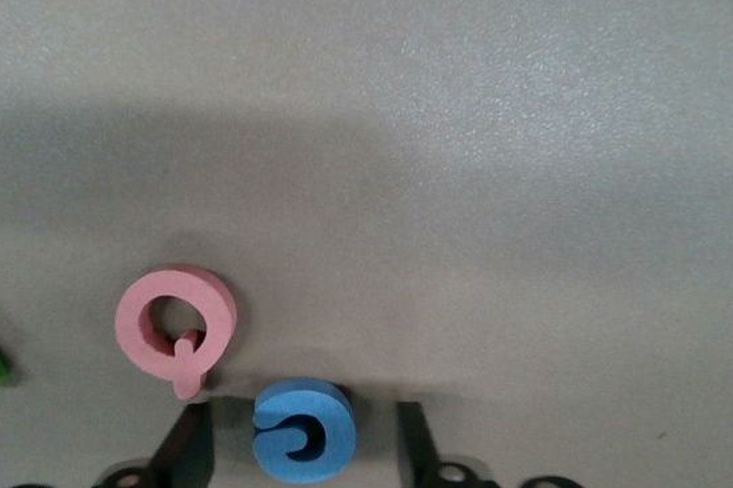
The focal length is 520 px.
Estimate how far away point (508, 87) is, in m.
0.139
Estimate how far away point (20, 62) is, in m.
0.134
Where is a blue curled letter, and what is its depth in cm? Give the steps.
Position in the image: (303, 431)
Edges: (304, 379), (304, 483)
Size in pixels = 483 − 379 = 104 px
True size ≈ 3.2 cm
Distance from the camera = focal length × true size ÷ size in pixels = 520 × 3.2 ÷ 104 = 16.0 cm
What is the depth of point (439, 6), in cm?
13.4
